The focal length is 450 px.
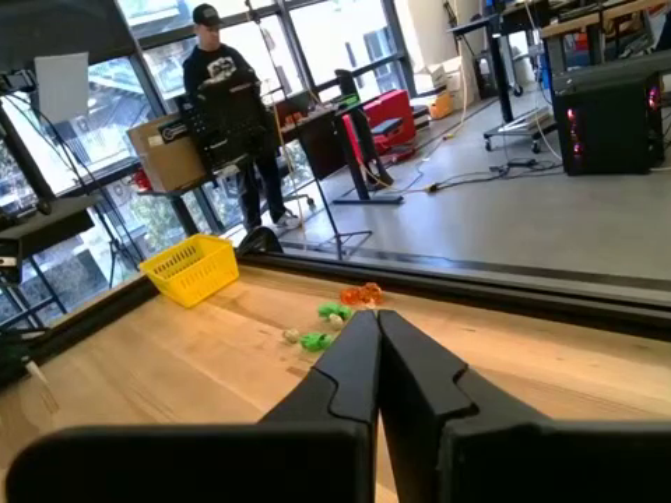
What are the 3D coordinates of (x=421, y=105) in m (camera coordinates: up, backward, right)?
(1.670, -5.158, 0.981)

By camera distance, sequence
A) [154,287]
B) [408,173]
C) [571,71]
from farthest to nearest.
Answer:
[408,173] → [571,71] → [154,287]

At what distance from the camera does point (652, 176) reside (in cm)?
237.8

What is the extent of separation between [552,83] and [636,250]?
4.326 ft

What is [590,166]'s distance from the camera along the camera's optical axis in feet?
8.619

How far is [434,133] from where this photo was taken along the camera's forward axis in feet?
15.663

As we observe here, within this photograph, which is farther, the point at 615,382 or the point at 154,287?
the point at 154,287

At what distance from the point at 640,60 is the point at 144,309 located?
2.726 m

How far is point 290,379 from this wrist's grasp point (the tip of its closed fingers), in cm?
32.0

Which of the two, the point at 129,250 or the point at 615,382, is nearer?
the point at 615,382

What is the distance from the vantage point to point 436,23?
521.1cm

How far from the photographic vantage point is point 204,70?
2.279 metres

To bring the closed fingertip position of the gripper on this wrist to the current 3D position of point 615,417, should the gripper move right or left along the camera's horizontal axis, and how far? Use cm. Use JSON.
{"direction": "right", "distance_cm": 15.2}

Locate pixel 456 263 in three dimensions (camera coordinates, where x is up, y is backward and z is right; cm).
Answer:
(-5.9, -228.4, 61.0)

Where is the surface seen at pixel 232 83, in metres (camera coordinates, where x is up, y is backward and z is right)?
(0.881, -2.363, -0.538)

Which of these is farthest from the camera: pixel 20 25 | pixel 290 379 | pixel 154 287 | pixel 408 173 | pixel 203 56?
pixel 408 173

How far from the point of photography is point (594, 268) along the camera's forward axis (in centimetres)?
183.8

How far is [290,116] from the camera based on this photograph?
2923mm

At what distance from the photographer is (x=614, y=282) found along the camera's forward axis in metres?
1.708

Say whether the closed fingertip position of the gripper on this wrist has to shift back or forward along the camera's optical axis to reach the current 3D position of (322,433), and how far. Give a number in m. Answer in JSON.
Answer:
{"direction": "back", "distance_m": 0.074}

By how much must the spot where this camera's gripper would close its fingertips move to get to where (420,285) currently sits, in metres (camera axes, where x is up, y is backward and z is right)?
(-0.016, -0.346, 0.073)

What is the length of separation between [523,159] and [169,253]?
304.3 cm

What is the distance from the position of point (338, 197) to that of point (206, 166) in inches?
68.18

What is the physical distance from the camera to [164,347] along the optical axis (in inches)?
21.80

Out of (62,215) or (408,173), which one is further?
(408,173)

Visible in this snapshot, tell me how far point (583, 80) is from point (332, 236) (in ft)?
5.835

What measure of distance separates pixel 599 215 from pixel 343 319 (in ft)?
7.137
